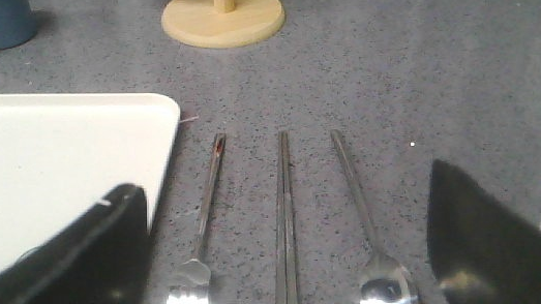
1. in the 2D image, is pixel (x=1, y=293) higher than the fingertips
no
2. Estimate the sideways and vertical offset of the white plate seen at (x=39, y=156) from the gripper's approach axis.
left: 20.3 cm and down: 13.7 cm
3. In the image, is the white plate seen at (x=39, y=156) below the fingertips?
no
